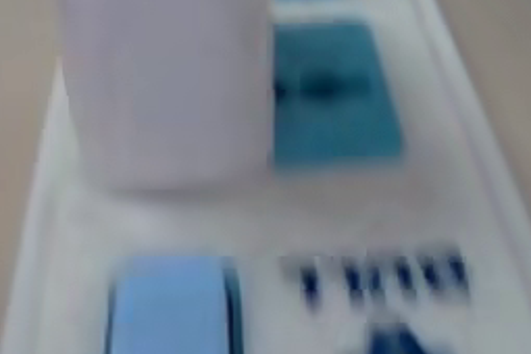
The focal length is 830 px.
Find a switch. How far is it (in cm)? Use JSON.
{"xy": [169, 336], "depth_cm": 7.6}
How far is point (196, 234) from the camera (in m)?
0.09
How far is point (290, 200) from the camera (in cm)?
9.1
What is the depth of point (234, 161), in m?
0.09
